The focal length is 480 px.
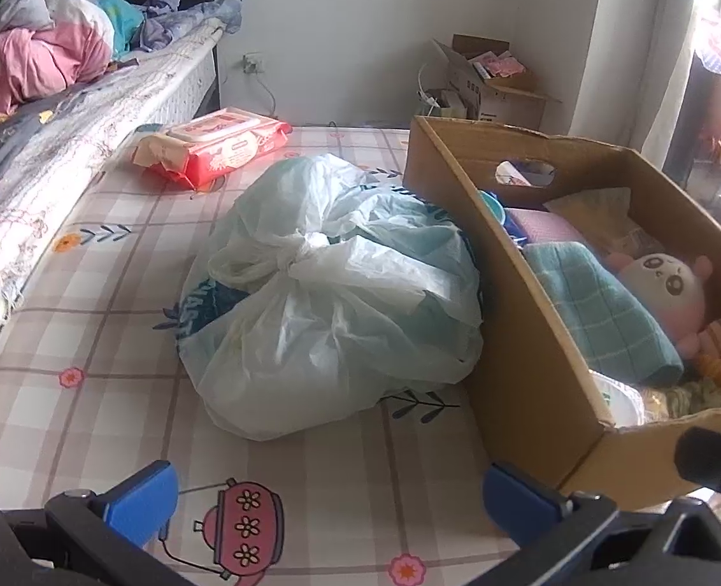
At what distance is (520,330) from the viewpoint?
0.857 feet

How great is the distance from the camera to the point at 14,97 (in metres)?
0.847

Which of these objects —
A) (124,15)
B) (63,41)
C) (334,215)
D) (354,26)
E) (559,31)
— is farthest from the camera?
(354,26)

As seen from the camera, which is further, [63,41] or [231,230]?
[63,41]

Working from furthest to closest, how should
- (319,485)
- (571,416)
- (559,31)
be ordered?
(559,31)
(319,485)
(571,416)

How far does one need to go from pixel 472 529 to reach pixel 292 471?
120mm

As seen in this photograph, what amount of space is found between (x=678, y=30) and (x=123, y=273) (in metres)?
1.860

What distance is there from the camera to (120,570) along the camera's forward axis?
0.058 m

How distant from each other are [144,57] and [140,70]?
0.607 feet

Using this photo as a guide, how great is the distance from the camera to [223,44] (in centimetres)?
181.2

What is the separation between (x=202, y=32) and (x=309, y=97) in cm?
69.0

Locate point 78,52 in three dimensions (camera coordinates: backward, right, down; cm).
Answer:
(-90.8, -66.9, -61.8)

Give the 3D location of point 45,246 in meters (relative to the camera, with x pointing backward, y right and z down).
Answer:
(-0.423, -0.330, -0.060)

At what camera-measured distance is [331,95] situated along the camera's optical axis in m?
2.024

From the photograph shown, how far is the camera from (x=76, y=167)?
0.516 meters

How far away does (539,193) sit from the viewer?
537 millimetres

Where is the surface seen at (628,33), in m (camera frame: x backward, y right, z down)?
(-1.367, 0.996, -0.995)

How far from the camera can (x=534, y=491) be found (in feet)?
0.332

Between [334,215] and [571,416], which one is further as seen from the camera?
[334,215]

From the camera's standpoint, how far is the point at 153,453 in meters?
0.279

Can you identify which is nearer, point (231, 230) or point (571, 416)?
point (571, 416)

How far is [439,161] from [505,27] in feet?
6.458

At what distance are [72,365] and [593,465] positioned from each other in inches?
14.44
